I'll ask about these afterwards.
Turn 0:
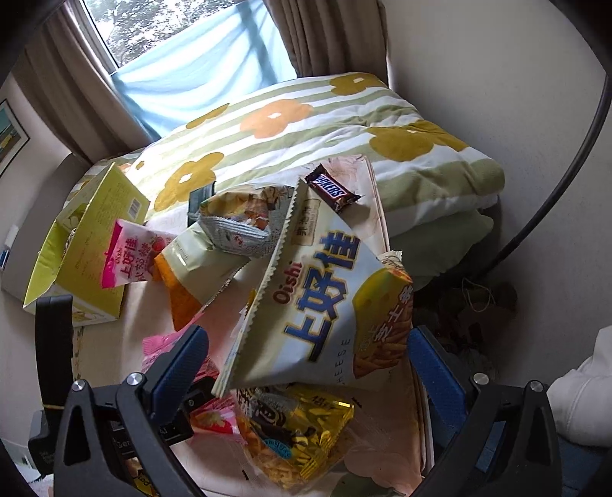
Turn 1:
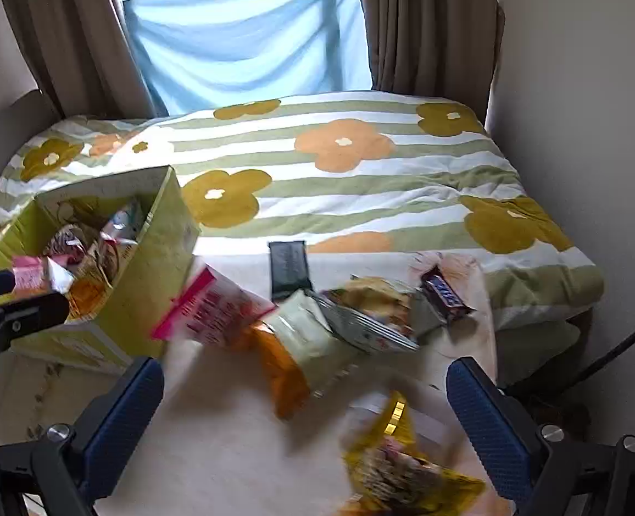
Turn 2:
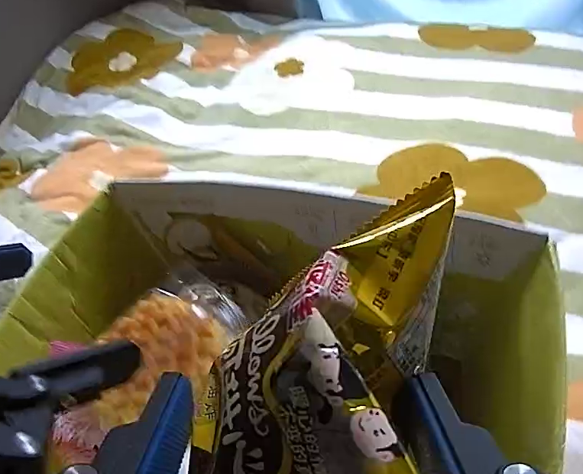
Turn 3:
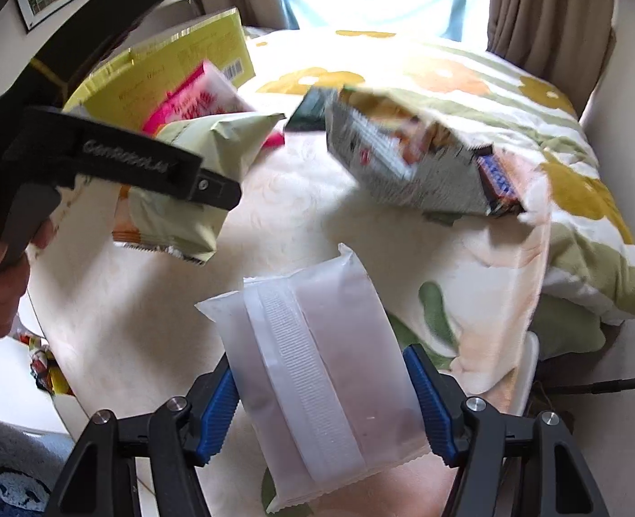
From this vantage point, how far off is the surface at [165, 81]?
approx. 8.3 inches
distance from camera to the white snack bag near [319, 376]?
approx. 3.6 inches
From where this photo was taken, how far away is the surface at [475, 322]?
approx. 5.7 inches
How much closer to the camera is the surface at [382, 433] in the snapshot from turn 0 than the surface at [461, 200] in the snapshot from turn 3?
1.8 inches
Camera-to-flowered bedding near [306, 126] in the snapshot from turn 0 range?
approx. 26.8 inches
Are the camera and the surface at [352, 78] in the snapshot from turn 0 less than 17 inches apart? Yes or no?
no
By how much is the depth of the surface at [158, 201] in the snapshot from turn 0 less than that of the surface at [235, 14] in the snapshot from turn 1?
17.7 inches
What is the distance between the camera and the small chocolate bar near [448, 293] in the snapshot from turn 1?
approx. 14.1 inches
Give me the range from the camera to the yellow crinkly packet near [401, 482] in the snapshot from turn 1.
approx. 7.6 inches
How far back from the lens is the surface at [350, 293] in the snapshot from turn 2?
approx. 4.1 inches
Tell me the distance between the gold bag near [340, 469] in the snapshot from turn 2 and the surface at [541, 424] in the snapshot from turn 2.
approx. 5.0 inches
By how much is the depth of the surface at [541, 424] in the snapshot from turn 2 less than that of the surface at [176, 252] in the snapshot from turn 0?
2.2 inches
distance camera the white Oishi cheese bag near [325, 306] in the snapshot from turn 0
approx. 4.0 inches
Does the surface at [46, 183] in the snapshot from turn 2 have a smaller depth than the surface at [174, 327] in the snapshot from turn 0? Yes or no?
no
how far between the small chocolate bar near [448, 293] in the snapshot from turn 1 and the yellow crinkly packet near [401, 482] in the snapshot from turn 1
approx. 8.7 inches
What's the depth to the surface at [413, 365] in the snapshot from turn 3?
approx. 3.7 inches
